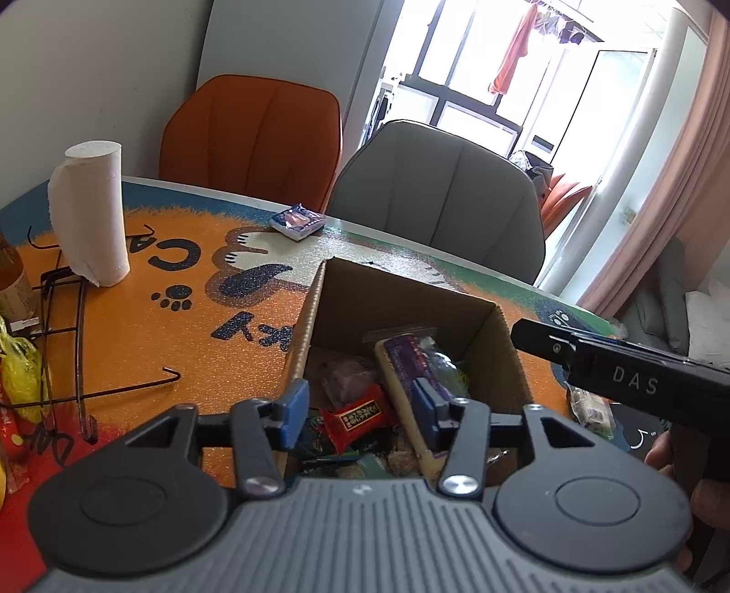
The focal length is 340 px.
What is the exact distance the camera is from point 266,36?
2.222 feet

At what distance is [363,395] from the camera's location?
248 mm

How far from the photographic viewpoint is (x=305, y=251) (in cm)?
44.3

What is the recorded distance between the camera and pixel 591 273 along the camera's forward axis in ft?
5.70

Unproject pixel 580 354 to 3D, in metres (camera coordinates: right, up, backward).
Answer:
(0.094, -0.020, -0.124)

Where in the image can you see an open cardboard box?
[320, 297]

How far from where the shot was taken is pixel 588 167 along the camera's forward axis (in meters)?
1.64

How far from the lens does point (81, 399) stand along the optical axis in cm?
19.7

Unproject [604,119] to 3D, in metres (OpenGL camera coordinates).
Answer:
(1.544, 1.195, -1.504)

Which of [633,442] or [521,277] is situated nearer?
[633,442]

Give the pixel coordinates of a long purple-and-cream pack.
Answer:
[406, 374]

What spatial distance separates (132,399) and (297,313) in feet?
0.62

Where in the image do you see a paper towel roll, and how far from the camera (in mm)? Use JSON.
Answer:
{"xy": [88, 214], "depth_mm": 230}

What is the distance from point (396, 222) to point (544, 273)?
1.68m

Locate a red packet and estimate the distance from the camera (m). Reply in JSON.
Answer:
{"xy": [359, 422], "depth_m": 0.222}

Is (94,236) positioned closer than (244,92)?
Yes

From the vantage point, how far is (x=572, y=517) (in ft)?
0.15

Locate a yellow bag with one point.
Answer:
(21, 379)

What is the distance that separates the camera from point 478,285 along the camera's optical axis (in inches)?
20.21

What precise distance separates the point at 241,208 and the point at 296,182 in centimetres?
34.7

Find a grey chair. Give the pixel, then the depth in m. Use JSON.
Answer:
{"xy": [438, 195], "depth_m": 0.701}

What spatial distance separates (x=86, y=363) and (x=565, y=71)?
3501mm

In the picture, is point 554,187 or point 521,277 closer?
point 521,277
